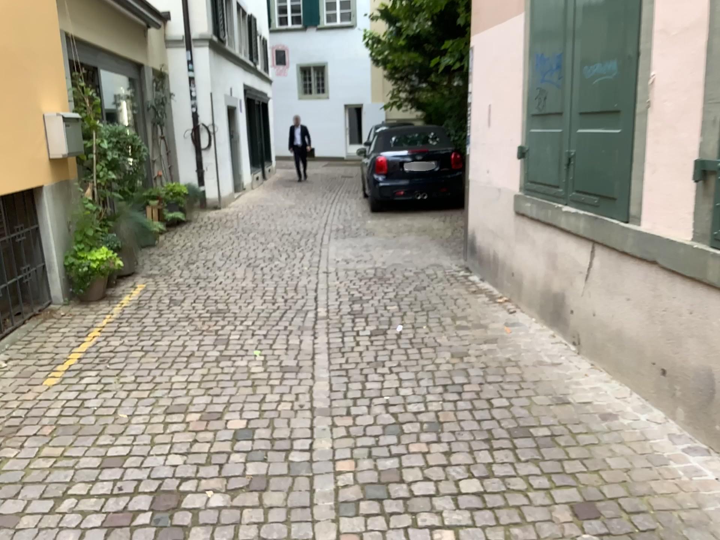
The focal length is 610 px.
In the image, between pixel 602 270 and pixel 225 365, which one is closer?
pixel 602 270

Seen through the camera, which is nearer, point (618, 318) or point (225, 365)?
point (618, 318)

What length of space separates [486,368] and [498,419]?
62 cm

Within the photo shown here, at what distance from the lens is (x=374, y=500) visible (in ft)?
7.82

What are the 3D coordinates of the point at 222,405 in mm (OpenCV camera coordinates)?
(-699, 715, 3211)

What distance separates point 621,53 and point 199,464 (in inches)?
113

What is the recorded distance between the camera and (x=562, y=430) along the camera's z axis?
2.83 meters

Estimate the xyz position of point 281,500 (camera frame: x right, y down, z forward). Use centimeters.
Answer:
(-29, 91, 239)

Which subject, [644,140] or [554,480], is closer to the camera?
[554,480]

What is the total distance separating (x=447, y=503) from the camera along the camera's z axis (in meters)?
2.35

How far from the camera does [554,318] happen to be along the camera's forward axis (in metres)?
4.08

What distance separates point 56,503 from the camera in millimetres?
2365

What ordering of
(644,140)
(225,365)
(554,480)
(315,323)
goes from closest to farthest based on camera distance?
(554,480)
(644,140)
(225,365)
(315,323)

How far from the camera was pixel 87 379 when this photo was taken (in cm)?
353

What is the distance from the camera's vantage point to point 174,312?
4.84 metres

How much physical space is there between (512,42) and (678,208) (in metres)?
2.26

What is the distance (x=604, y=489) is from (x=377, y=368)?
1.55 m

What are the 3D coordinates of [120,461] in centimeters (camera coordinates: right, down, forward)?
(-103, 85, 268)

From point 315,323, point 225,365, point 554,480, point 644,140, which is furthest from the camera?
point 315,323

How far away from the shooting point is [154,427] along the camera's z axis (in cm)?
297

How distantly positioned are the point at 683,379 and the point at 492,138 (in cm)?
274

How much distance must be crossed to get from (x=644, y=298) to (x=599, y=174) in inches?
30.6

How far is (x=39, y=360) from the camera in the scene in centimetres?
380
